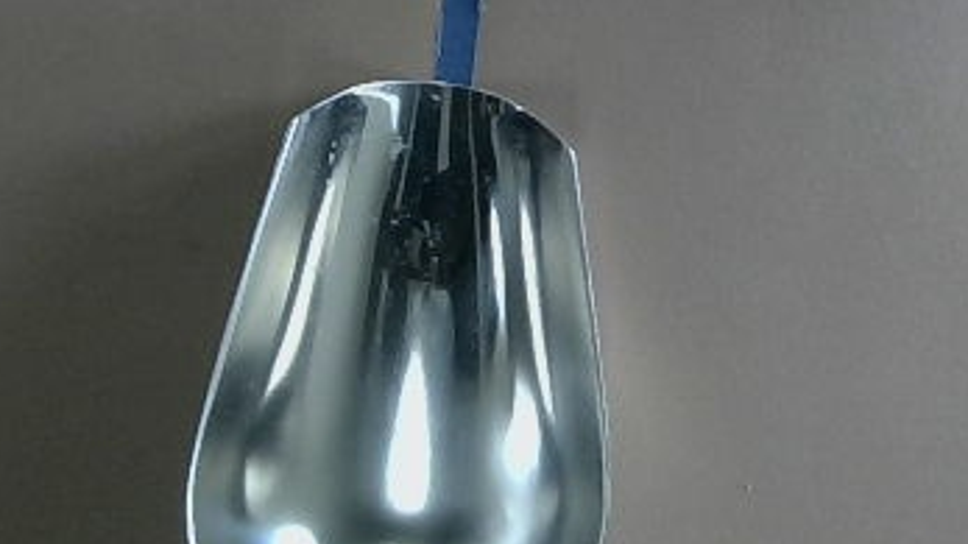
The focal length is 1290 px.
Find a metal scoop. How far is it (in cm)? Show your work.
Position in the image: (400, 472)
Edges: (203, 413), (604, 513)
Size in the image = √((604 - 203)² + (513 - 413)²) = 413 px
Actual size ≈ 9.8 cm
Distance = focal length · actual size / size in the image = 1290 · 9.8 / 413 = 30.6 cm
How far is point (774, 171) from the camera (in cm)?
33.6
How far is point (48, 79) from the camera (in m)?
0.33
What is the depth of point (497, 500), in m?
0.31
